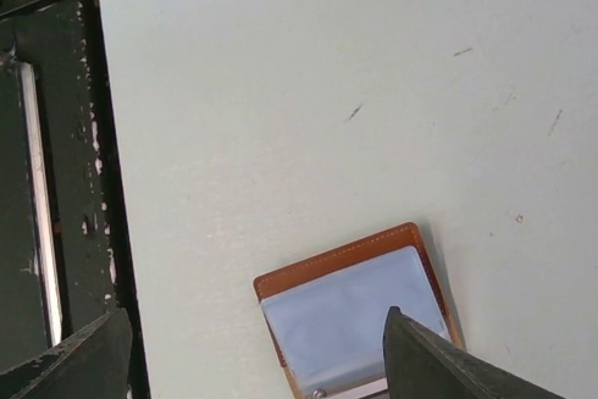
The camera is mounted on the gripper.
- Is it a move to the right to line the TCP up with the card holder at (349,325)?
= yes
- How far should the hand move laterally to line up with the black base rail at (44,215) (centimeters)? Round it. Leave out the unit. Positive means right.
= -16
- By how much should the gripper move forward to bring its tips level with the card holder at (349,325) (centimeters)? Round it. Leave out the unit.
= 8
